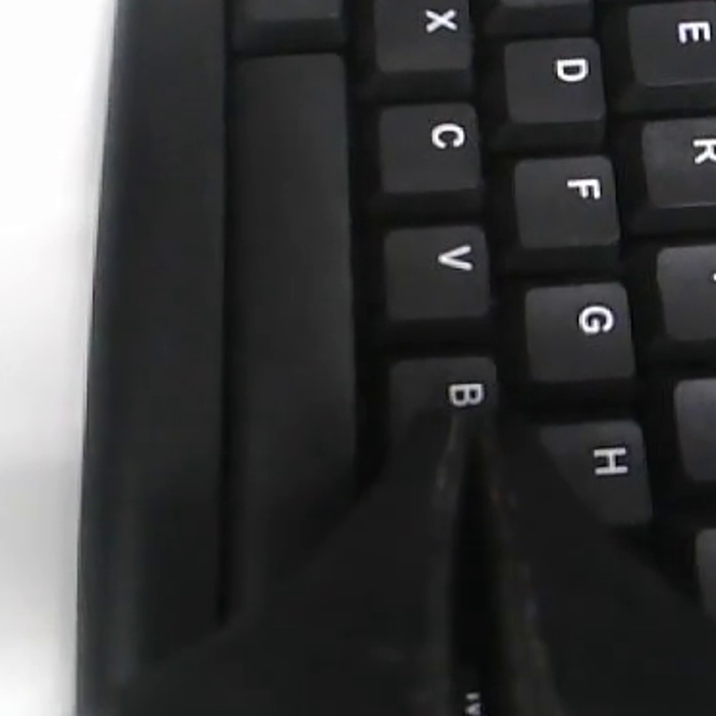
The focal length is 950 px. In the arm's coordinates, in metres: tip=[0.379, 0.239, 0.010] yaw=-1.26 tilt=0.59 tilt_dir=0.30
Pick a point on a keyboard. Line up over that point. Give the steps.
Keyboard: at (655, 153)
Going straight down, the gripper lands at: (469, 529)
Error right in the picture ≈ 0.025 m
Error up in the picture ≈ 0.053 m
Picture right, in the arm's axes = (cos(yaw), sin(yaw)) = (cos(-1.26), sin(-1.26)) = (0.306, -0.952)
Picture up, in the arm's axes = (-sin(yaw), cos(yaw)) = (0.952, 0.306)
Move = error right · picture right + error up · picture up = 0.025 · (0.306, -0.952) + 0.053 · (0.952, 0.306) = (0.058, -0.008) m
Target = tip + move = (0.379, 0.239) + (0.058, -0.008) = (0.437, 0.231) m
Distance to move = √(0.058² + (-0.008)²) = 0.059 m
Lined up already (within 0.02 m)? 0.059 ≥ 0.02, so no
